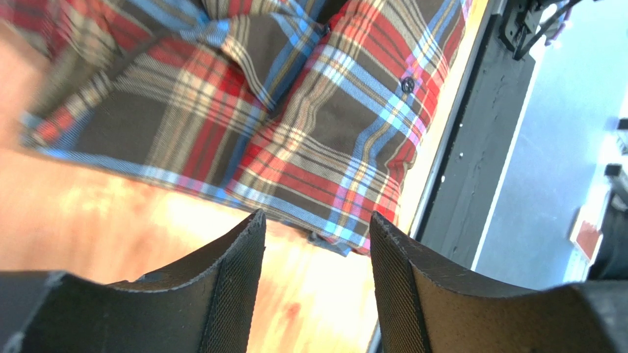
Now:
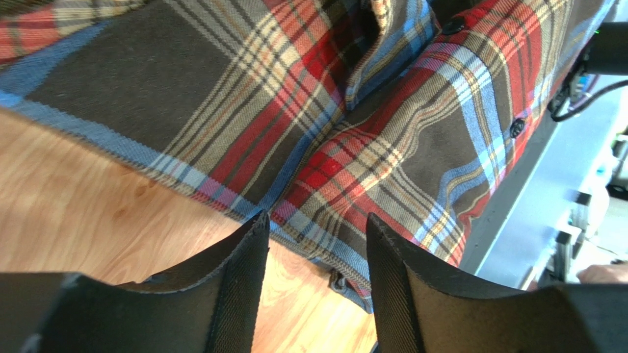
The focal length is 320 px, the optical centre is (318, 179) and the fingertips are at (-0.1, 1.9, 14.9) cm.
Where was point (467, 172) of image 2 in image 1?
[377, 129]
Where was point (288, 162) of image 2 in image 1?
[235, 154]
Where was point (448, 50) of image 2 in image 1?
[319, 49]
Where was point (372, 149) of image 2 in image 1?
[278, 132]
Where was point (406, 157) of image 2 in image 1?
[306, 131]
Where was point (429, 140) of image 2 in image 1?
[329, 114]
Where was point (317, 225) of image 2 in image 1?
[254, 190]
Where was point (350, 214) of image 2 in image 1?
[281, 179]
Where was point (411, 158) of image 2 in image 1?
[314, 130]
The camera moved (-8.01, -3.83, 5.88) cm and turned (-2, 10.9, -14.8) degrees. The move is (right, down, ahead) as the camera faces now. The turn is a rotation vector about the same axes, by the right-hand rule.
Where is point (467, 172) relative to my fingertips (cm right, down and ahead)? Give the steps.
Same point in image 1: (377, 129)
Lens distortion: small
With the camera's turn undone = (377, 129) rotated by (2, -10.9, 14.8) degrees = (328, 127)
Parallax in x = 328 − 467 = -139 px
Pixels from centre = 328 − 318 = 10 px
Depth = (focal length × move right − pixels from centre × move ahead) / parallax = (320 × (-8.01) − 10 × 5.88) / (-139) = (-2563.2 − 58.8) / (-139) = -2622 / (-139) = 18.9 cm
Right of the camera = (x − centre x) × depth / focal length = (467 − 318) × 18.9 / 320 = 8.8 cm
Down from the camera = (y − centre y) × depth / focal length = (172 − 179) × 18.9 / 320 = -0.4 cm
Offset = (right, down, depth) − fingertips = (8.8, -0.4, 18.9) − (-0.1, 1.9, 14.9) = (8.9, -2.3, 4.0) cm
Between the fingers? no
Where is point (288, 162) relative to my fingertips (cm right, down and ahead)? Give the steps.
Same point in image 1: (235, 154)
Lens distortion: small
With the camera's turn undone = (235, 154) rotated by (2, -10.9, 14.8) degrees = (178, 111)
Parallax in x = 178 − 288 = -110 px
Pixels from centre = 178 − 318 = -140 px
Depth = (focal length × move right − pixels from centre × move ahead) / parallax = (320 × (-8.01) − (-140) × 5.88) / (-110) = (-2563.2 − (-823.2)) / (-110) = -1740 / (-110) = 15.8 cm
Right of the camera = (x − centre x) × depth / focal length = (288 − 318) × 15.8 / 320 = -1.5 cm
Down from the camera = (y − centre y) × depth / focal length = (162 − 179) × 15.8 / 320 = -0.8 cm
Offset = (right, down, depth) − fingertips = (-1.5, -0.8, 15.8) − (-0.1, 1.9, 14.9) = (-1.4, -2.7, 0.9) cm
Between the fingers? no
